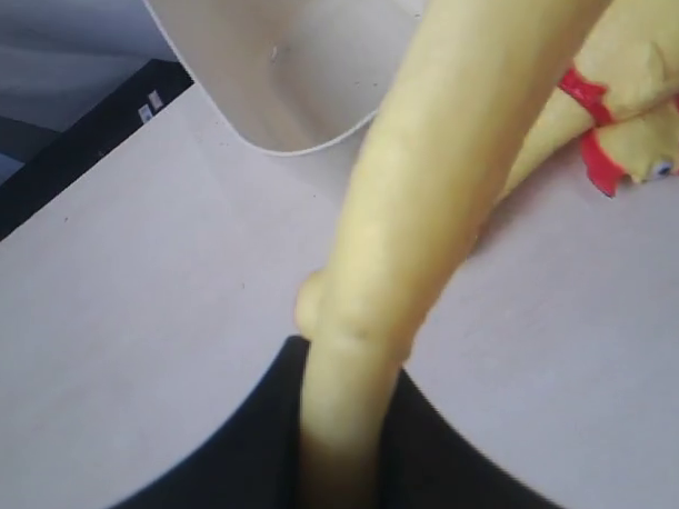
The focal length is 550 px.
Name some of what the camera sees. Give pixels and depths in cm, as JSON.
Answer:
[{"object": "long rubber chicken", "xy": [423, 197], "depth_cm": 7.8}]

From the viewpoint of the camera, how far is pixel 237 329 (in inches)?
16.63

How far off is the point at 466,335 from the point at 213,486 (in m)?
0.306

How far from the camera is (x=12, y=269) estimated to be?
543 mm

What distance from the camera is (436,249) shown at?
0.264 ft

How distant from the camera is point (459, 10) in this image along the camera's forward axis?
7.3cm

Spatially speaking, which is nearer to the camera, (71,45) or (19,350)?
(19,350)

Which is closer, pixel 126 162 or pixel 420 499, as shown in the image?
pixel 420 499

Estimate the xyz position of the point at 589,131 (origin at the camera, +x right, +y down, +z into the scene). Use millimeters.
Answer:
(152, -75, 335)

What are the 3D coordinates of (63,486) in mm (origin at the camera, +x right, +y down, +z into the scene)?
(-218, 183, 443)

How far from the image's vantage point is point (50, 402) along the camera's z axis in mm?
473

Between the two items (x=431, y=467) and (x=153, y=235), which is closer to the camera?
(x=431, y=467)

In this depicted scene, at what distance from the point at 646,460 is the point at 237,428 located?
0.296 meters

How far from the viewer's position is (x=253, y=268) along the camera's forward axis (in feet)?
1.418

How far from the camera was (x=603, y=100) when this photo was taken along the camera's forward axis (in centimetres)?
29.6

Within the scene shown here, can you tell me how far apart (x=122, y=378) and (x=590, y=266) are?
14.18 inches

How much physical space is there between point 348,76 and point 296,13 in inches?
3.28

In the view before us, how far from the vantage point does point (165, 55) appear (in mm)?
705
